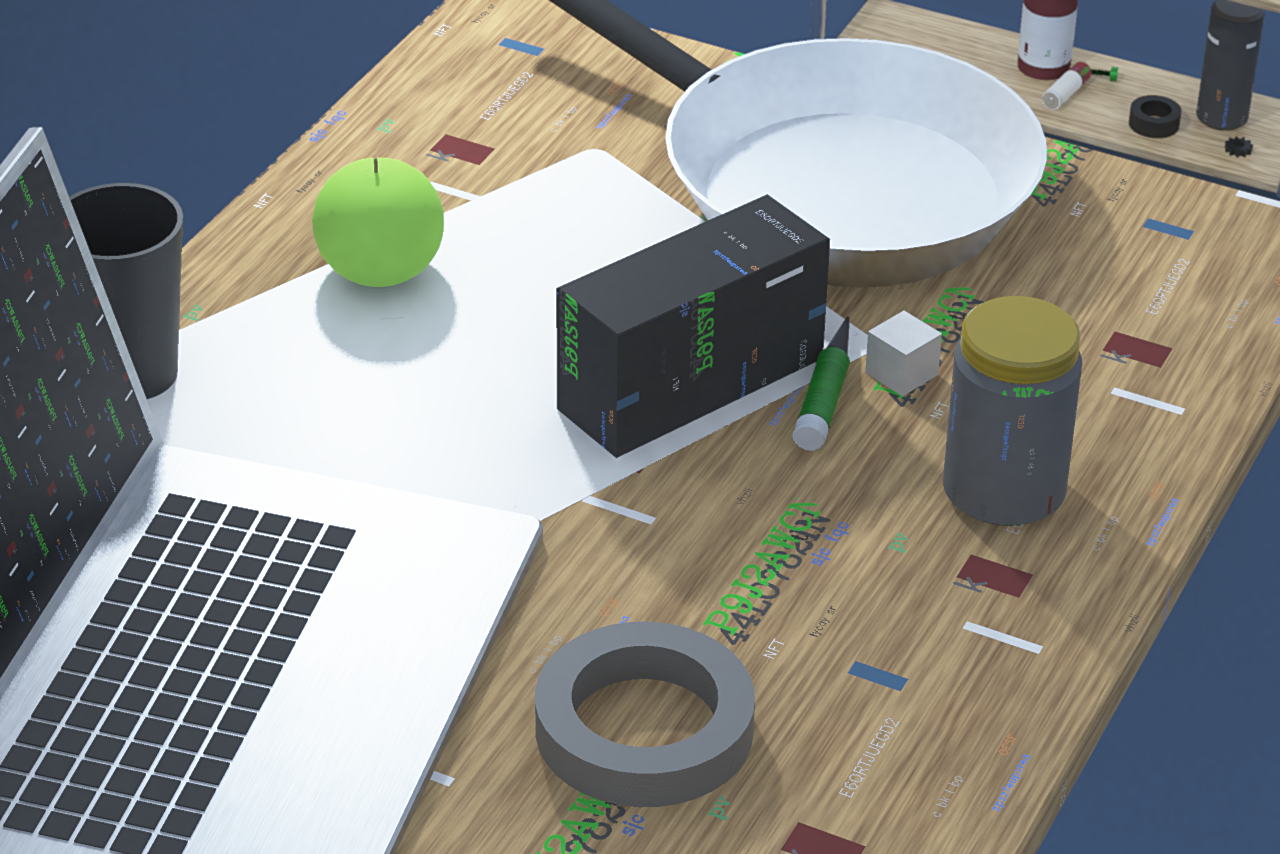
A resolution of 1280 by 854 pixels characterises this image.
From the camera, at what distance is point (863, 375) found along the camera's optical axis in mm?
1917

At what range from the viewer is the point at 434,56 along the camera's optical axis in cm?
218.7

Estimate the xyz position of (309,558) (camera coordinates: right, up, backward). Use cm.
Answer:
(-18.1, -7.2, -176.3)

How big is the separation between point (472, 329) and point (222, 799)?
424 millimetres

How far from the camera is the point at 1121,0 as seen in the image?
3485 millimetres

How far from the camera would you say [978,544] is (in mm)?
1798

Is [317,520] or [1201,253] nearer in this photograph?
[317,520]

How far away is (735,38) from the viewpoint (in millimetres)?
3415

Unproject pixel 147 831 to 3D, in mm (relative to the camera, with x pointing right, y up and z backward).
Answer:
(-245, -201, -1601)

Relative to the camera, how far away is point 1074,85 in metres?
3.31

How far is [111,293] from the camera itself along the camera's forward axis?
182.7 centimetres

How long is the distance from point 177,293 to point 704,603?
0.36 m

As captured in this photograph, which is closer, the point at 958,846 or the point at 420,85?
the point at 958,846

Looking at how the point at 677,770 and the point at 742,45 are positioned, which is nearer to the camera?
the point at 677,770

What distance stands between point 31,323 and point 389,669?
26.4 centimetres

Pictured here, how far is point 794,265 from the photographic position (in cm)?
186.4

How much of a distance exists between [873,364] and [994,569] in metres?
0.18
